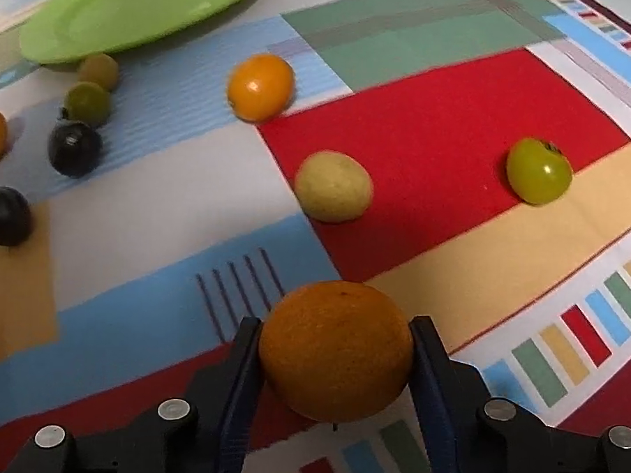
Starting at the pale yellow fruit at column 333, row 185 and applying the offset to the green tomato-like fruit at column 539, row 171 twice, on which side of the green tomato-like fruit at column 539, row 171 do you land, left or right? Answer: right
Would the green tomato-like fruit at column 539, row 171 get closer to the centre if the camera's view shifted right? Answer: yes
